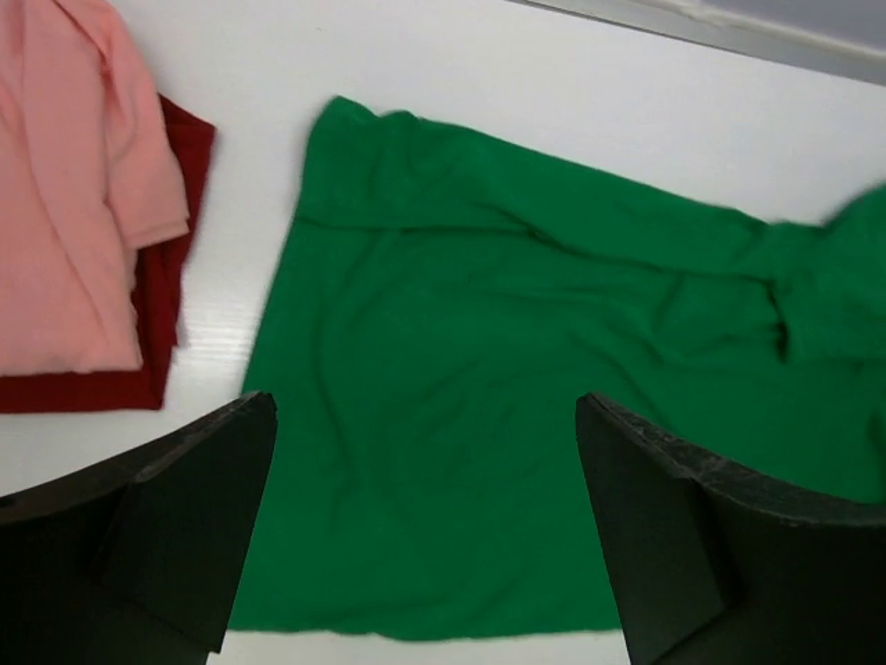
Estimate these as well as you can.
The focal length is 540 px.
remaining end effector advance to the green t-shirt at pixel (472, 280)? No need to be exact. Write numbers in words.
Answer: nineteen centimetres
How far to go forward till I'm level with the salmon pink cloth t-shirt at pixel (90, 173)? No need to be exact. Write numbers in words.
Answer: seventeen centimetres
I'm aiming for the salmon pink cloth t-shirt at pixel (90, 173): left or right from here?
Answer: left
left shift needed to align gripper with the green t-shirt at pixel (472, 280)? (yes/no)
Answer: no
